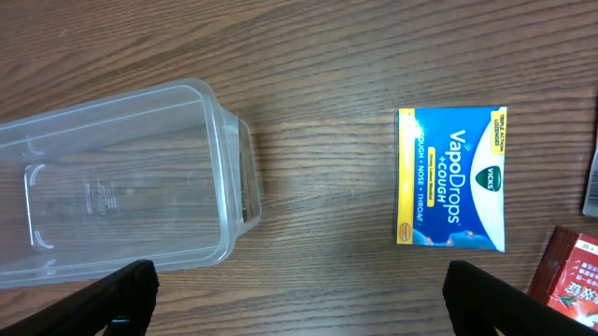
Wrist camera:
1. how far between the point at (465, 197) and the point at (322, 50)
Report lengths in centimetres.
18 cm.
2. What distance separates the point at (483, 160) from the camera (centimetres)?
23 cm.
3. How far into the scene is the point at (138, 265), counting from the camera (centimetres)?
9 cm.
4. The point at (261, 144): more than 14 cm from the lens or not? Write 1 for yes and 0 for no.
1
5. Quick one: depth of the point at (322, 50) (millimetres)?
295 mm.
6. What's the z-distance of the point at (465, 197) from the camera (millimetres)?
237 mm.
